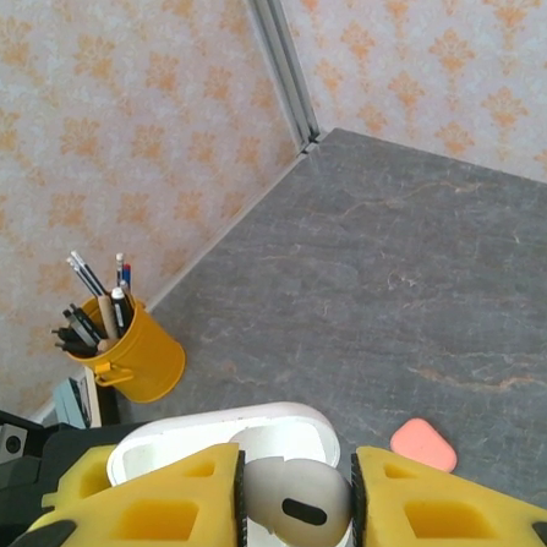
left or right from the jaws to the coral-pink case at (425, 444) ... Right.
the coral-pink case along-axis offset from the fingertips ... 27.1 centimetres.
